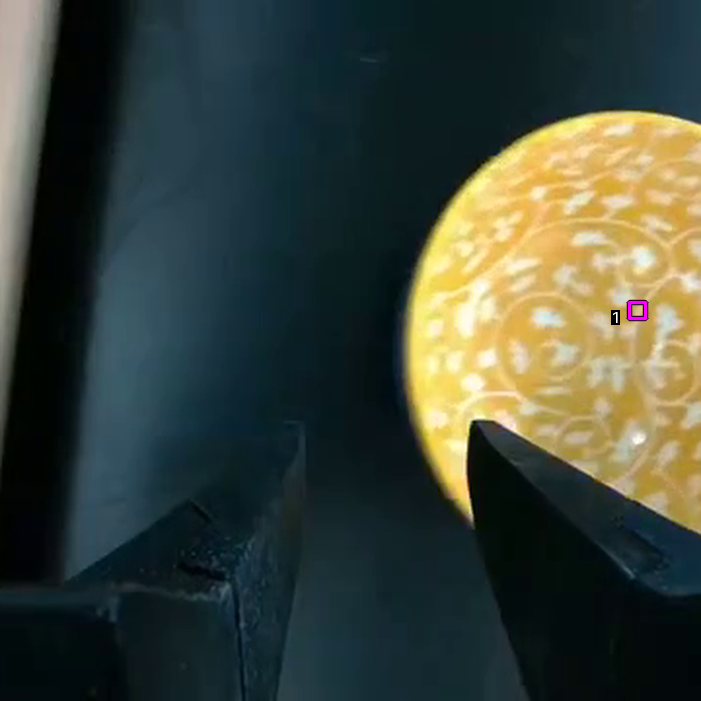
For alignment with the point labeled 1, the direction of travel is right.
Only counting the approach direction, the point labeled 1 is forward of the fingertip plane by 4.1 inches.
